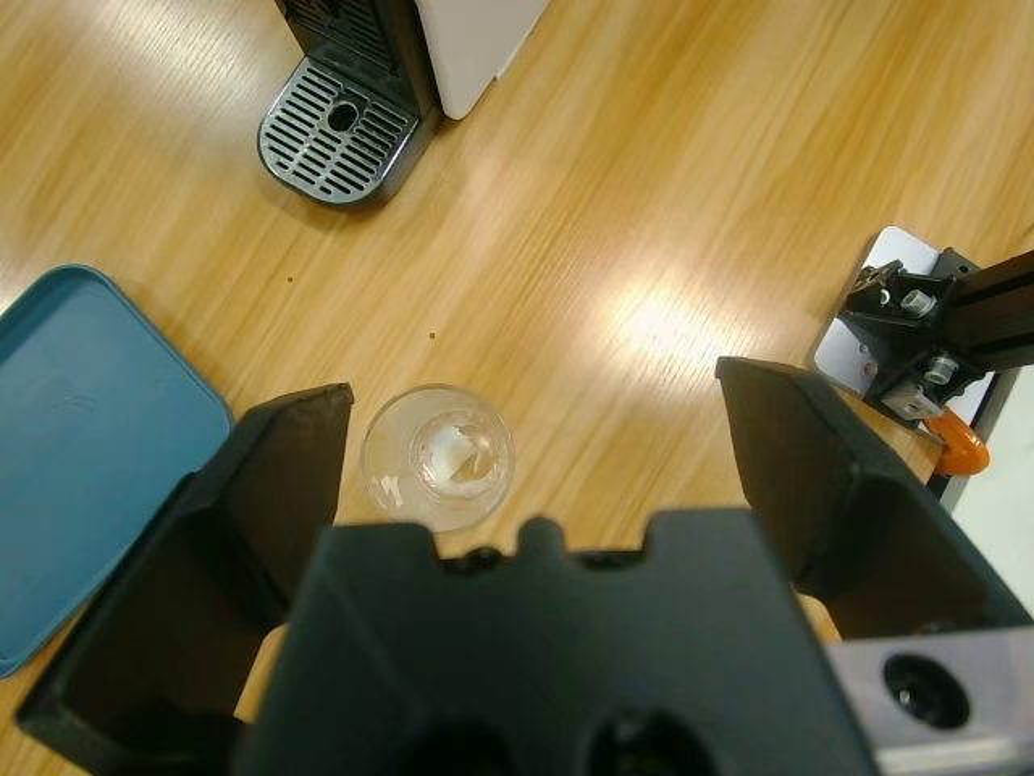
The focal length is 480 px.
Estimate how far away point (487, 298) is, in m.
0.31
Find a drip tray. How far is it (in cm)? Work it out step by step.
Pixel: (332, 138)
Opposite edges: (273, 105), (388, 173)
Size in pixels = sqrt((388 - 273)**2 + (173 - 105)**2) = 134 px
True size ~ 8.2 cm
Distance from the camera = focal length * true size / size in pixels = 480 * 8.2 / 134 = 29.4 cm
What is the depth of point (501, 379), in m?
0.31
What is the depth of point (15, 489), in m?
0.30
